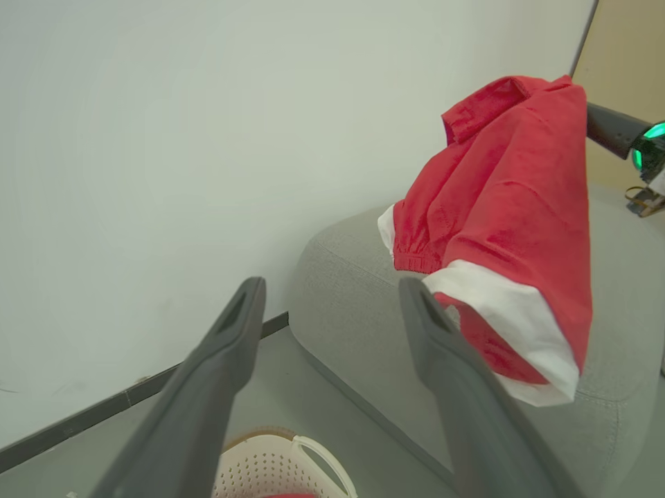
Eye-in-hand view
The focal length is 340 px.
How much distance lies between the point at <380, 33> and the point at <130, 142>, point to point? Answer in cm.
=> Approx. 50.7 cm
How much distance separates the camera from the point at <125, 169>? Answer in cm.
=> Approx. 46.3 cm
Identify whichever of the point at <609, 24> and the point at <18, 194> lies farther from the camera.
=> The point at <609, 24>
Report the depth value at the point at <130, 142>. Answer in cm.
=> Approx. 45.4 cm
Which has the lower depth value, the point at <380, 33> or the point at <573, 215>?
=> The point at <573, 215>
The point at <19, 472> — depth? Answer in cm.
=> Approx. 50.7 cm
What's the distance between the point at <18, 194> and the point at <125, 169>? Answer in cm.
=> Approx. 12.3 cm
